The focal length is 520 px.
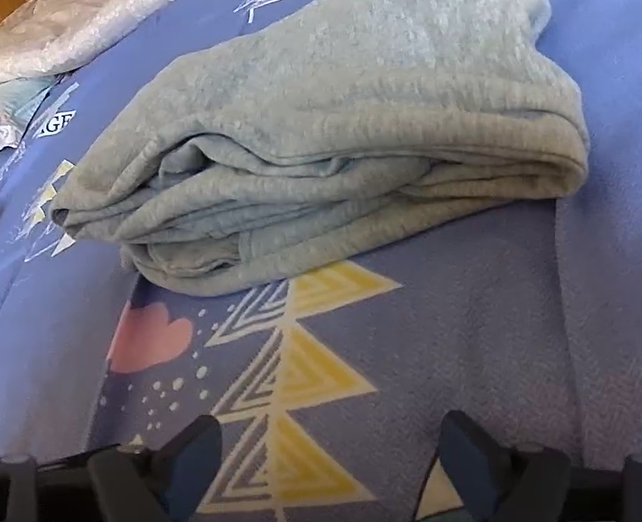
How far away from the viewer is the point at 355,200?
0.21 metres

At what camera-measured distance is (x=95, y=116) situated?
0.64 m

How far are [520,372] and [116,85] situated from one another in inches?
26.77

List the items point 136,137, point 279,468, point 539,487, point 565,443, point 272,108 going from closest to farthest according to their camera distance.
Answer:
1. point 539,487
2. point 565,443
3. point 279,468
4. point 272,108
5. point 136,137

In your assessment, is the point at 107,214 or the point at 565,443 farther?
the point at 107,214

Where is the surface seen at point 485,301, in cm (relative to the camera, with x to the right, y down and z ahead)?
(5.3, 1.3, 16.8)

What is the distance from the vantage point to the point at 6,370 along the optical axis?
0.34 metres

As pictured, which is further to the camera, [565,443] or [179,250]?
[179,250]

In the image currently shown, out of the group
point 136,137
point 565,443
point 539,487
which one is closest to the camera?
point 539,487

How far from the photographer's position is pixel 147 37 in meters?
0.77

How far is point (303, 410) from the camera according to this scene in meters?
0.18

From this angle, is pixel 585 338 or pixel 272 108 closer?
pixel 585 338

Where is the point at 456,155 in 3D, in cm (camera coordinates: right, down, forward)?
(4.6, -3.6, 17.6)

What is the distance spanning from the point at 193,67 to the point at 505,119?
0.705ft

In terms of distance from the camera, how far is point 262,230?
23.8 centimetres

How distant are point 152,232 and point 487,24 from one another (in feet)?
0.58

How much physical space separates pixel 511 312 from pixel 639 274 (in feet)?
0.14

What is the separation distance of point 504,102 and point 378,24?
104 mm

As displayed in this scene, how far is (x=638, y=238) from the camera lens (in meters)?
0.15

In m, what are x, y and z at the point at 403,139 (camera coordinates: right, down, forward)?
(0.027, -0.041, 0.176)

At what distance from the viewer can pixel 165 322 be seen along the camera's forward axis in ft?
0.87

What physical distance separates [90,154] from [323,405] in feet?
0.64

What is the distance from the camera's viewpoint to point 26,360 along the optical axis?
0.33 m
